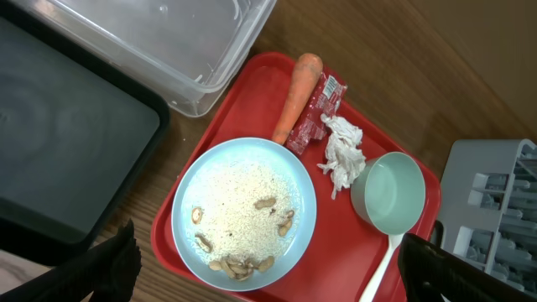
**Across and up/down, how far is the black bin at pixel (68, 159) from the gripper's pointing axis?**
20.9 cm to the left / 5.9 cm down

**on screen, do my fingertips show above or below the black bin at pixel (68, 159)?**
below

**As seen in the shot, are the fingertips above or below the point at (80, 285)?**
above

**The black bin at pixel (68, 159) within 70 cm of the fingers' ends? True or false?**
true

